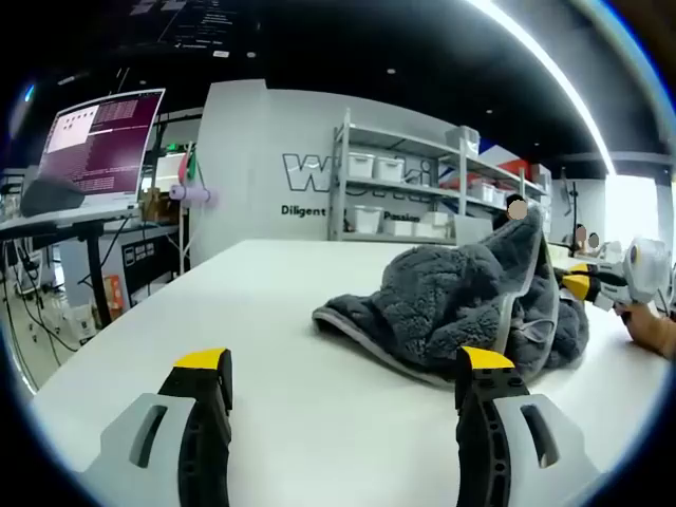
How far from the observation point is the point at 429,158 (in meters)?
2.869

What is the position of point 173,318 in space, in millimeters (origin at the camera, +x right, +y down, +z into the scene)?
(-185, 72, 188)

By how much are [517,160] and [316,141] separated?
4.111 m

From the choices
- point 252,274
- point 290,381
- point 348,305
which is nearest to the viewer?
point 290,381

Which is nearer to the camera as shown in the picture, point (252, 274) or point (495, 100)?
point (252, 274)

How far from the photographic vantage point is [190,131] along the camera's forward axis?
2.472 meters

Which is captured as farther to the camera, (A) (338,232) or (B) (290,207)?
(B) (290,207)

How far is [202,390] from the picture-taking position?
0.066 meters

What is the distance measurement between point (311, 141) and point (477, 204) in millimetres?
2477

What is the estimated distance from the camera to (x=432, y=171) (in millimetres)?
2895

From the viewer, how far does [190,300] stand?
24.1cm

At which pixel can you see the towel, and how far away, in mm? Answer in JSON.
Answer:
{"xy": [465, 301], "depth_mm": 157}

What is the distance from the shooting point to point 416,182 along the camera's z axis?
288.5cm

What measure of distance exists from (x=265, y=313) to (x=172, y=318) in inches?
4.44

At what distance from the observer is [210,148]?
2.049 metres

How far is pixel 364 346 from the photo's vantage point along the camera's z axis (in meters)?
0.188

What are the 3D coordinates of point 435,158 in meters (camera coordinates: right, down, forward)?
(1.329, -1.326, 2.780)

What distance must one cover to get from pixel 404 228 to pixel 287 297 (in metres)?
2.227
